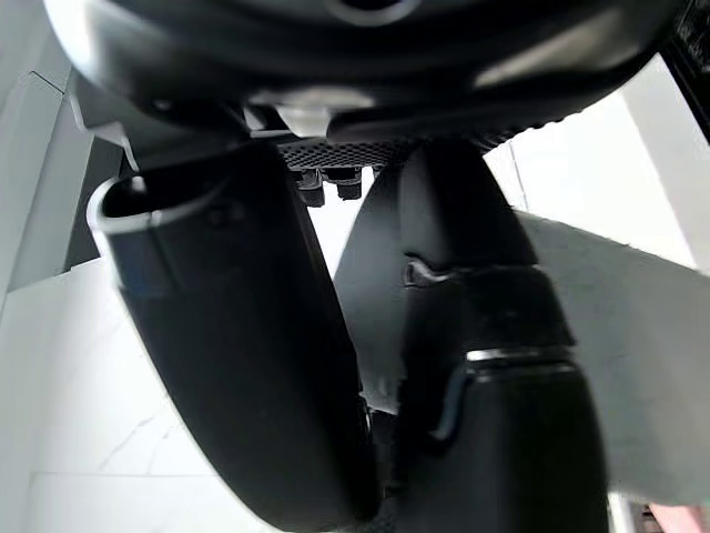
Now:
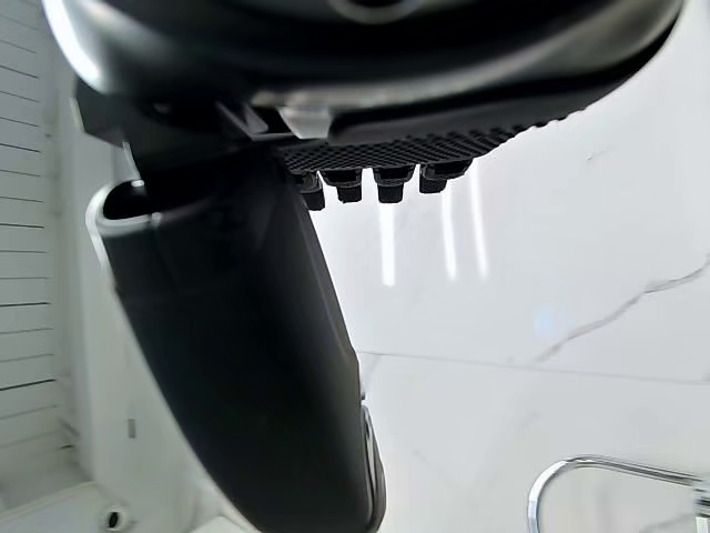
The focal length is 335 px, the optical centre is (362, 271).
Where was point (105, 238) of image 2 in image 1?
on the gripper
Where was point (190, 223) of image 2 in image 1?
on the gripper
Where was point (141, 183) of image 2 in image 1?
on the gripper
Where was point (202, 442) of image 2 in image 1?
on the gripper
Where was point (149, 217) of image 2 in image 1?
on the gripper
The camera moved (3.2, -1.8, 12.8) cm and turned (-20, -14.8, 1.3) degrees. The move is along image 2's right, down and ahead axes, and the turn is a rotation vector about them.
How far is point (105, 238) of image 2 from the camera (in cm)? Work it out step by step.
Same point in image 1: it moves with the camera, so can't triangulate
Depth ~ 4.8 cm
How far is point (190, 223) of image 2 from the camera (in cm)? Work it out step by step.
Same point in image 1: it moves with the camera, so can't triangulate
Depth ~ 5.0 cm
